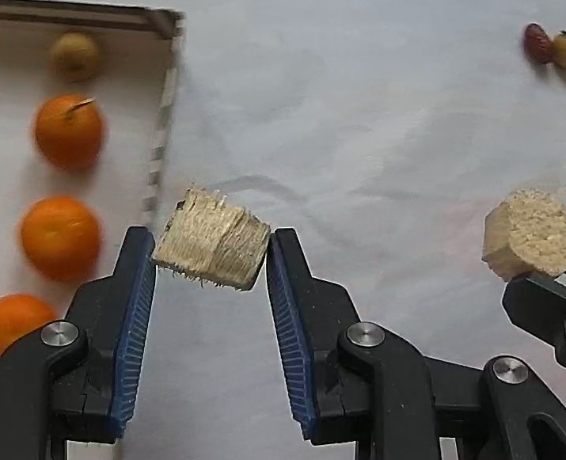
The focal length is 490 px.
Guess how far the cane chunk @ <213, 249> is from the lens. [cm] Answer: Approximately 11.0 cm
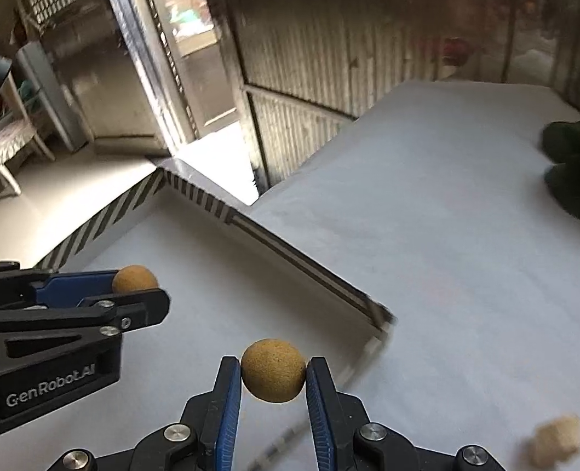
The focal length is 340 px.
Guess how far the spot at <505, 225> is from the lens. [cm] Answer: Approximately 22.1 cm
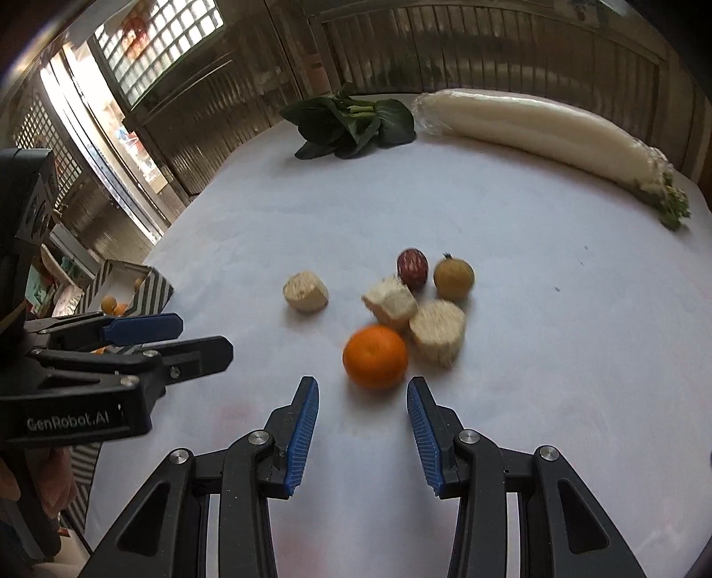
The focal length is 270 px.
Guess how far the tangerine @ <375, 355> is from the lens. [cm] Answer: Approximately 12.4 cm
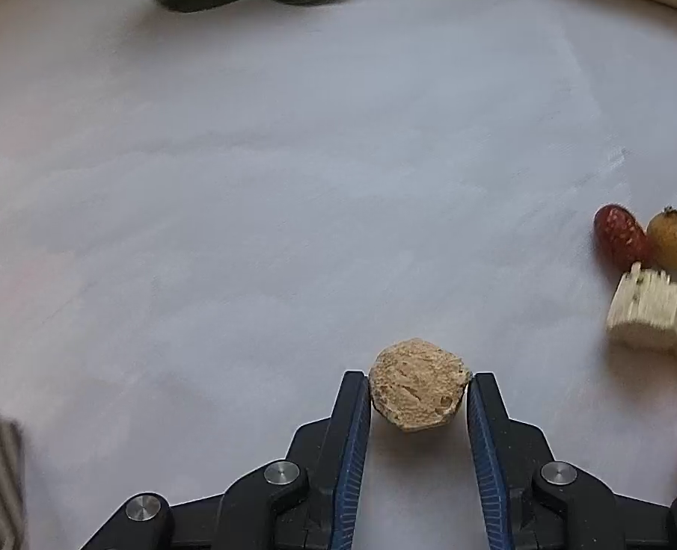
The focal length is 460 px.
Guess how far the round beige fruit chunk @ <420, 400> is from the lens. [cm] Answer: Approximately 11.3 cm
